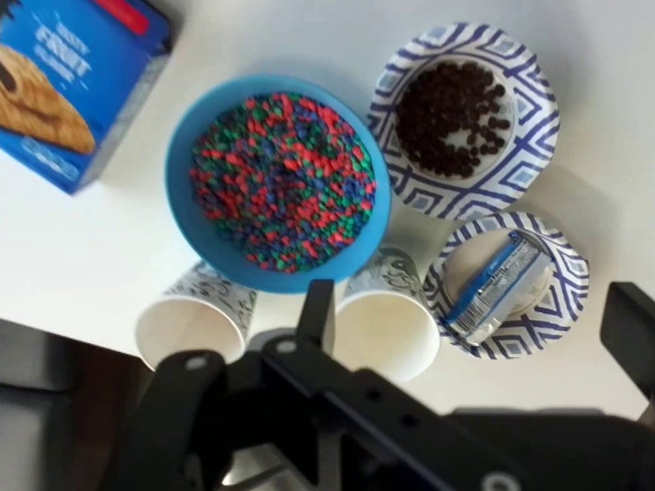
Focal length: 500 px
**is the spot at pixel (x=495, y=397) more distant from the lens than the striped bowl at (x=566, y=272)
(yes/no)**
Yes

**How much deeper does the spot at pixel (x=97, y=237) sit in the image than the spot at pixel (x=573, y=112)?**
~110 millimeters

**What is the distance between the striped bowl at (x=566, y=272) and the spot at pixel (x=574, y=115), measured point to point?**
~138 millimeters

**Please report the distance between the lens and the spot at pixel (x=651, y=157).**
~405 millimeters

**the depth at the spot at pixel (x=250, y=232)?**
~448 millimeters

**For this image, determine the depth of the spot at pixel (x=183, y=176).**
~411 millimeters

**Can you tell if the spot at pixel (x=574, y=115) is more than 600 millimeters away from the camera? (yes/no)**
No

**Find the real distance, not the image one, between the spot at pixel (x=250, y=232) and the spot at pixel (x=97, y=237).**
~167 millimeters

